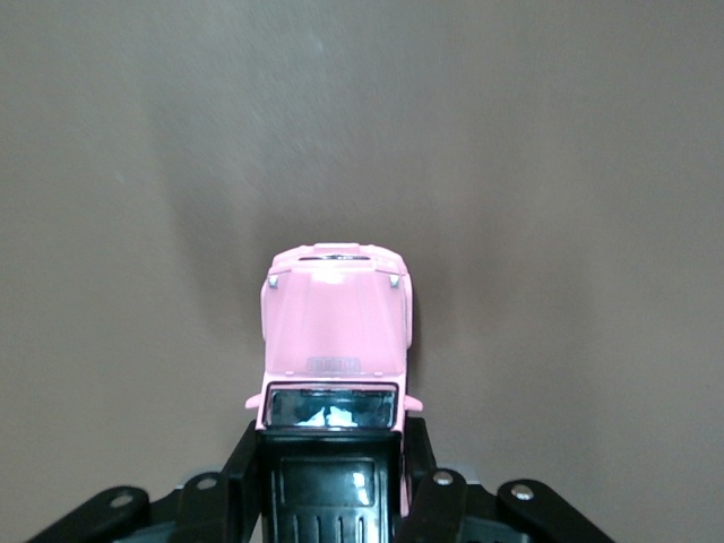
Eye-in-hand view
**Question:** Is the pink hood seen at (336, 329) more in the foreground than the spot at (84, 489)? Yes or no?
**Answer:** Yes

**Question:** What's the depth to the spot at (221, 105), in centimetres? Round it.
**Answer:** 16 centimetres

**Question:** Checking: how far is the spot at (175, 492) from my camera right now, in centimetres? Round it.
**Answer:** 12 centimetres

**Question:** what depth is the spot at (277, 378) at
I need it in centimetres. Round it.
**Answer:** 14 centimetres

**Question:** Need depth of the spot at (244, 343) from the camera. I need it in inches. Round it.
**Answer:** 7 inches

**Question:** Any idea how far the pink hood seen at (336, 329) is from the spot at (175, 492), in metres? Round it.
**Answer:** 0.06 metres

